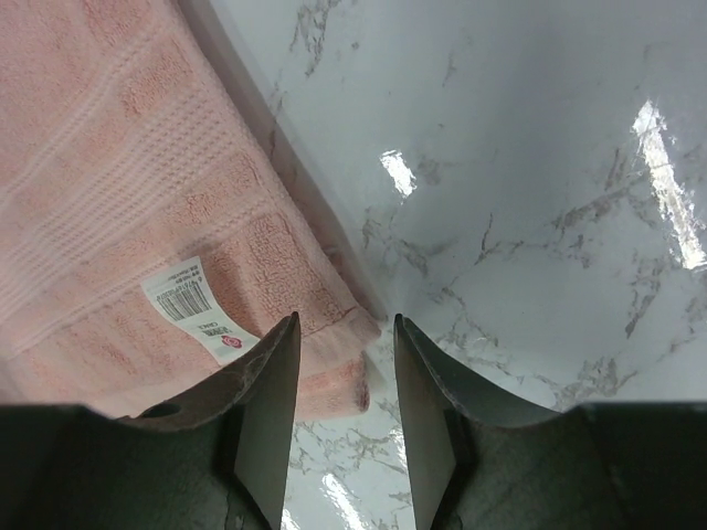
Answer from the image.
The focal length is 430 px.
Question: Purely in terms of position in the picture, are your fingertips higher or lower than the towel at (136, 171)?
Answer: In the picture, the fingertips appear lower than the towel at (136, 171).

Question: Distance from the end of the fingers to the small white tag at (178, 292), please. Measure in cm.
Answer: Around 6.6 centimetres to the small white tag at (178, 292).

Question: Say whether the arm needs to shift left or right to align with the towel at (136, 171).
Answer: Left, that's it.

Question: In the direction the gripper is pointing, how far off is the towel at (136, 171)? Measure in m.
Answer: Roughly 0.056 metres ahead of the tips.

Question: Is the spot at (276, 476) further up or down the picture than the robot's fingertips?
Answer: The spot at (276, 476) is further down in the picture.

